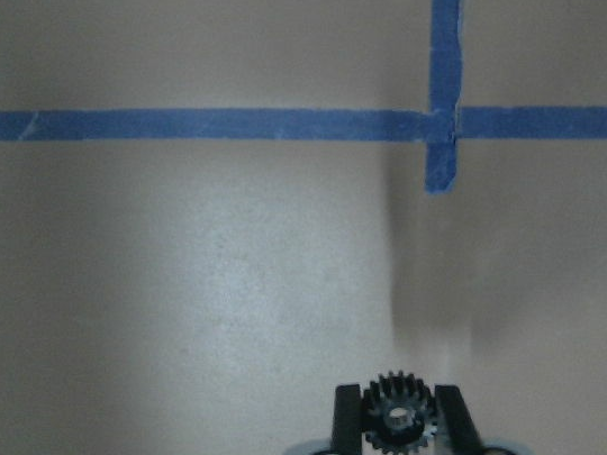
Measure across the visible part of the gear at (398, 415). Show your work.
Actual size ≈ 2.3 cm
Endpoints: (395, 375), (402, 453)
Size in the image = √((402 - 395)² + (453 - 375)²) = 78 px
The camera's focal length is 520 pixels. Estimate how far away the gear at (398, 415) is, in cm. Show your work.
Depth = focal length × actual size / size in the image = 520 × 2.3 / 78 = 15.3 cm
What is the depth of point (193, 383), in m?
0.200
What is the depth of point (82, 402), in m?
0.208
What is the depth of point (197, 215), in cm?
18.1
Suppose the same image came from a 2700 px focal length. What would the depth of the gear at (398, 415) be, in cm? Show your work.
Depth = focal length × actual size / size in the image = 2700 × 2.3 / 78 = 79.6 cm
